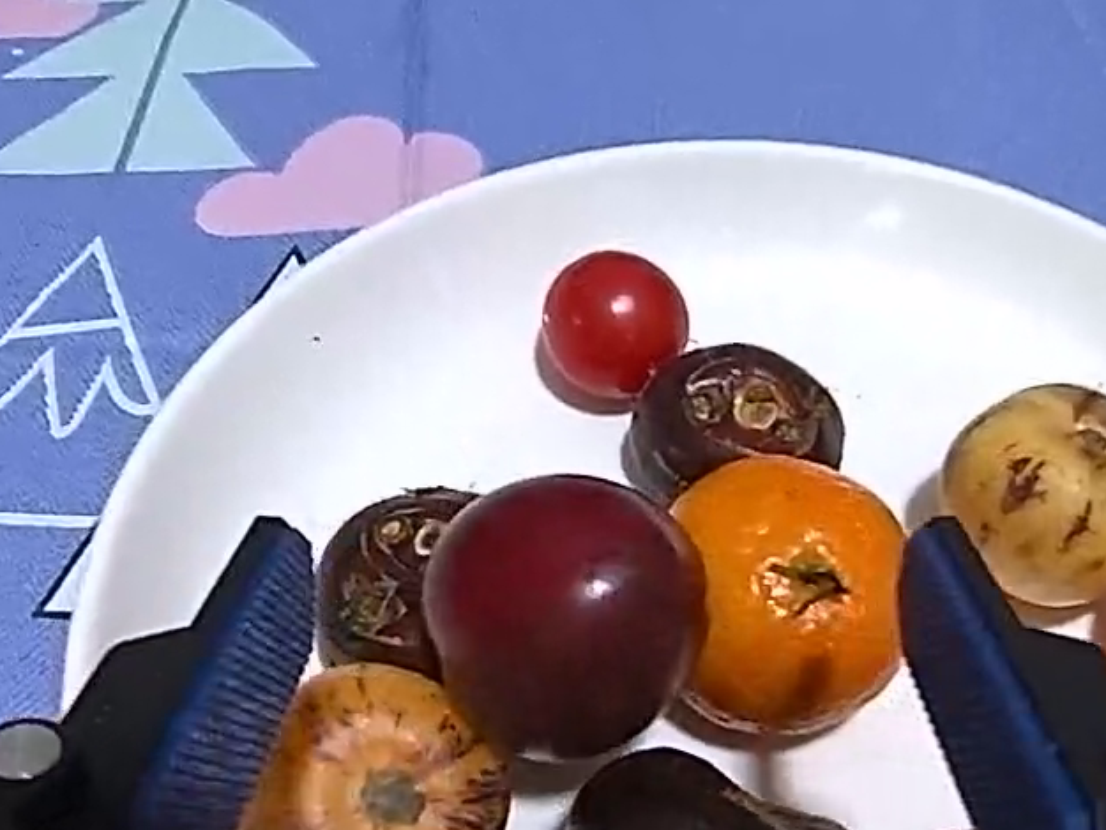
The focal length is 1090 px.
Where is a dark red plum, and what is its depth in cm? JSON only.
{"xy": [562, 617], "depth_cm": 13.3}
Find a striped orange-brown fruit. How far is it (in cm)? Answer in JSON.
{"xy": [375, 802], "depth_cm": 13.0}
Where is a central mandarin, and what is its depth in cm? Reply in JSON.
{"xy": [787, 592], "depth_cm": 15.4}
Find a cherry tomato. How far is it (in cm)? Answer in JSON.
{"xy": [615, 324], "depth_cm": 21.8}
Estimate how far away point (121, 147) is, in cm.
29.5
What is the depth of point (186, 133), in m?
0.301
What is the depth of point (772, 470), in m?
0.170
